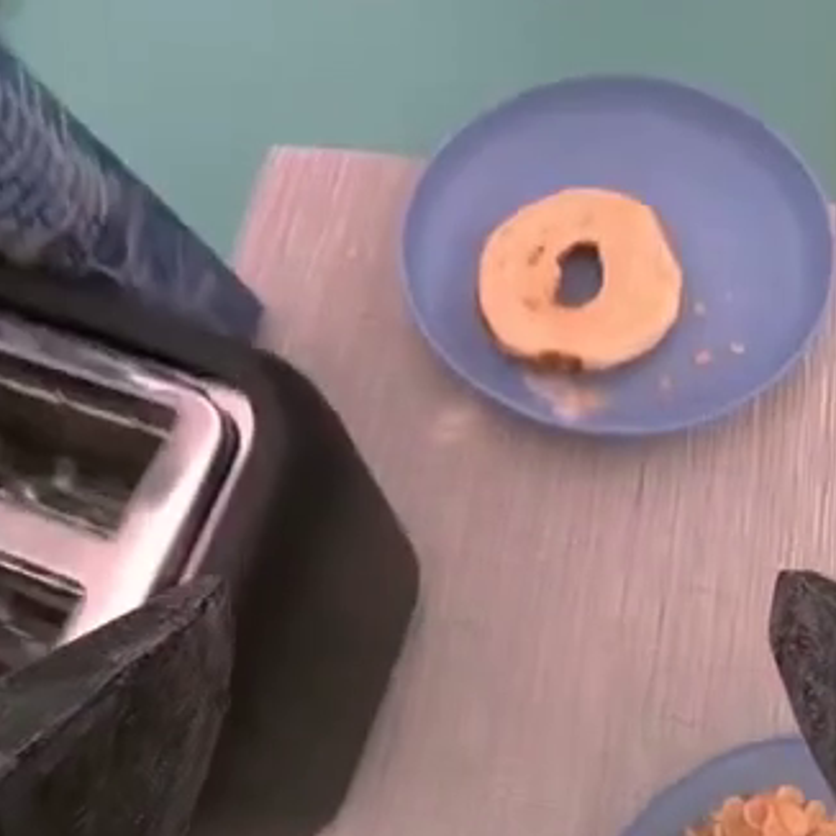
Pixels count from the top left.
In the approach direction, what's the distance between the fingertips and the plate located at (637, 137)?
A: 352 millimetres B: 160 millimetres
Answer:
A
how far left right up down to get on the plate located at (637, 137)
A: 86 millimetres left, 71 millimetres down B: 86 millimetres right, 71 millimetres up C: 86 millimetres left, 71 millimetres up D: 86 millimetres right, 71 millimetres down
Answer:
B
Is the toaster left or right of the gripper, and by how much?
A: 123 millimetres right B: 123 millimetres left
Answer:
B
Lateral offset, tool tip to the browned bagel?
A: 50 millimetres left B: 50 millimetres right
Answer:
B
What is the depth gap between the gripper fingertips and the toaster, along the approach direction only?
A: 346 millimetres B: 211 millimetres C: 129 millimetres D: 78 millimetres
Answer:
C
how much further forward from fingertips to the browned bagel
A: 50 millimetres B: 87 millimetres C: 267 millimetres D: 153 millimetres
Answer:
C
